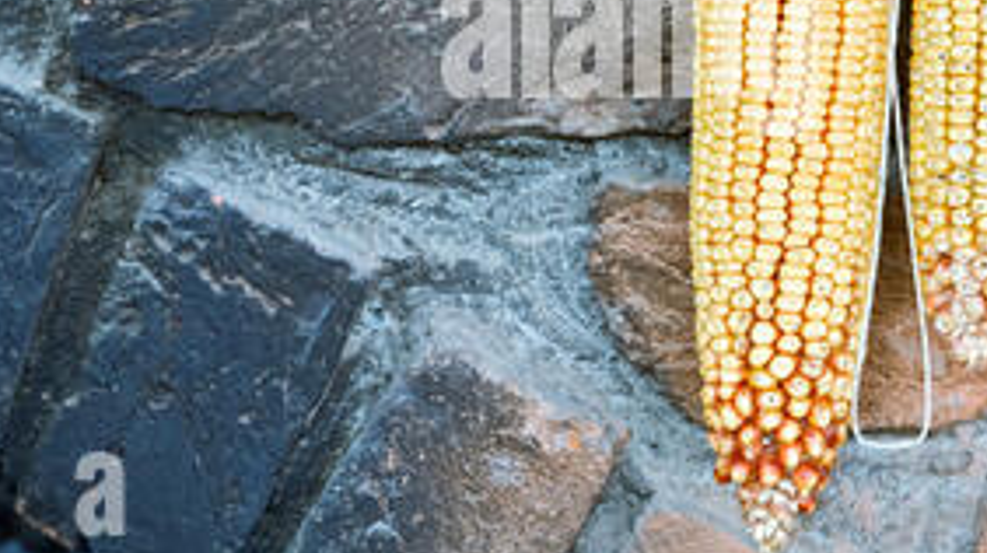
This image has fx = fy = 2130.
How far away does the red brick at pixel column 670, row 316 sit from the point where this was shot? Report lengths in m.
0.478 metres
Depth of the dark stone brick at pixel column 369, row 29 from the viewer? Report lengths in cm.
46.7 centimetres
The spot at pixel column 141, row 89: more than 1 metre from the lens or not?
No
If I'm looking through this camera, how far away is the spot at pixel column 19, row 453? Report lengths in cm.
47.5 centimetres
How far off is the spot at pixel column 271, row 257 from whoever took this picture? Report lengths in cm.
46.7 centimetres
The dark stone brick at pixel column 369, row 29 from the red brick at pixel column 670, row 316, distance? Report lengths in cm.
9.3 centimetres
